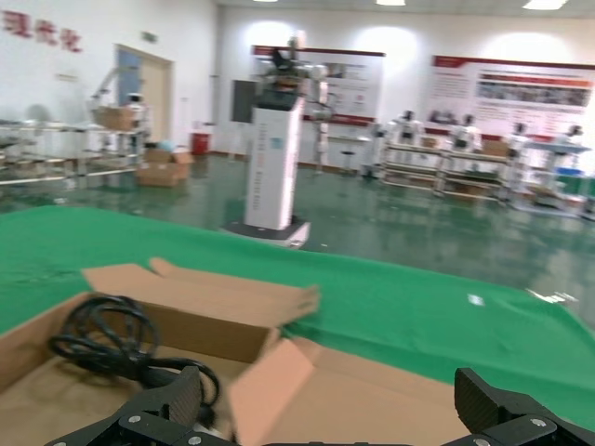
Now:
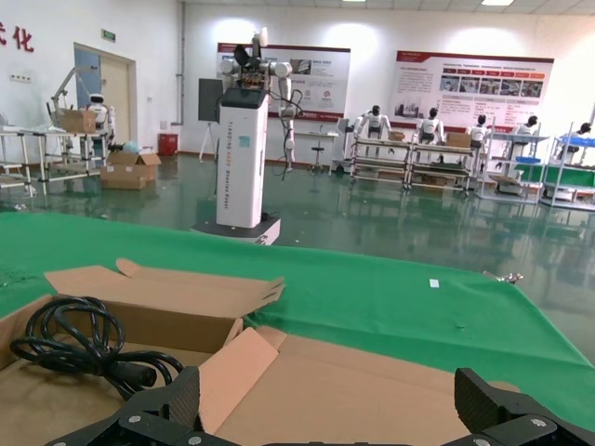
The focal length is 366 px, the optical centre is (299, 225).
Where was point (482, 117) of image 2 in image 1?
[520, 125]
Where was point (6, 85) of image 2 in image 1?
[52, 83]
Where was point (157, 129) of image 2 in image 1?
[191, 129]
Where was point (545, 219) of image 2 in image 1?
[584, 234]
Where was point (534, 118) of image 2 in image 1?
[576, 128]
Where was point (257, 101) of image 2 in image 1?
[291, 104]
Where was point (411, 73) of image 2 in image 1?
[447, 79]
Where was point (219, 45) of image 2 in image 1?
[255, 47]
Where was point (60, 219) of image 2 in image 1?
[98, 215]
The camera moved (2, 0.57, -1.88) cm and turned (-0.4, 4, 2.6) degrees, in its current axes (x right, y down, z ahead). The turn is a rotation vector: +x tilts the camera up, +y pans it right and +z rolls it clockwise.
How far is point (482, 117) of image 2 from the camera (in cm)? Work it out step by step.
Match in image 1: (520, 125)
Lens distortion: small
Corrected for the turn = (520, 125) rotated by (0.4, -4, -2.6) degrees = (482, 117)
Shift in x = 482 - 482 = 0 px, too small to triangulate
Depth by eye ≈ 598.8 cm
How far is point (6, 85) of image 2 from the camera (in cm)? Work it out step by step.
Match in image 1: (52, 83)
Lens distortion: small
Corrected for the turn = (52, 83) rotated by (0.4, -4, -2.6) degrees = (5, 85)
Shift in x = 5 - 6 = -1 px, too small to triangulate
Depth by eye ≈ 442.8 cm
